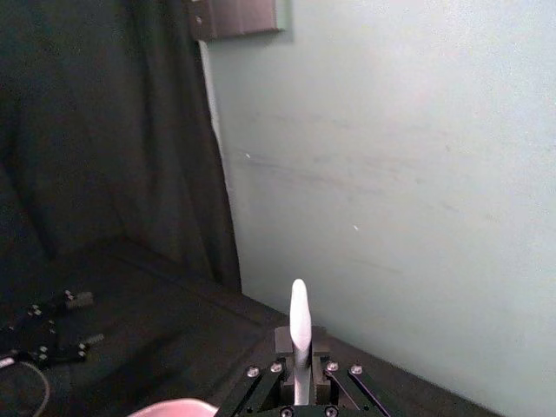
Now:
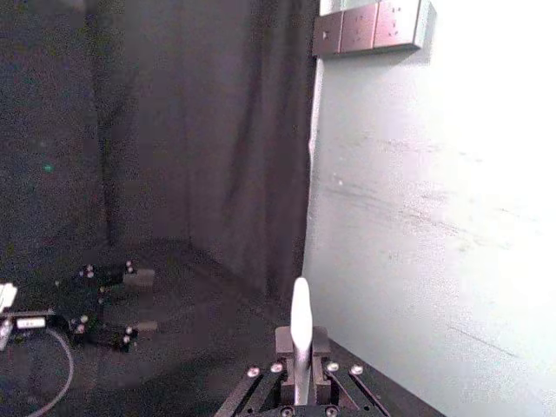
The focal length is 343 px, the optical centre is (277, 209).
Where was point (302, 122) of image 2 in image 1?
[200, 106]
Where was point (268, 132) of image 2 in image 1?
[170, 123]
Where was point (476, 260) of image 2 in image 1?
[361, 206]
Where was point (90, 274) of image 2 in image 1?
[38, 312]
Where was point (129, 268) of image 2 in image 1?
[70, 296]
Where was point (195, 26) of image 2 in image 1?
[66, 39]
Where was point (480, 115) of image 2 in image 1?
[341, 88]
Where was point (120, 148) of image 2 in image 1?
[29, 174]
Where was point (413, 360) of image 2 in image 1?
[334, 288]
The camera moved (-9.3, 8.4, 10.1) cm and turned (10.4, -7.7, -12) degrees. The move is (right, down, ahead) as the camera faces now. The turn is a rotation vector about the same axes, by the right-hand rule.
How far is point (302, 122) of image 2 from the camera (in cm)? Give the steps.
Same point in image 1: (200, 106)
Lens distortion: small
With the camera's turn undone = (200, 106) rotated by (-10.4, 7.7, 12) degrees = (264, 164)
Parallax in y = 164 - 122 = 42 px
Pixels from centre = 164 - 209 = -45 px
Depth = (focal length · move down - pixels from centre · move ahead) / parallax = (343 · 8.4 - (-45) · 10.1) / 42 = (2881.2 - (-454.5)) / 42 = 3335.7 / 42 = 79.4 cm
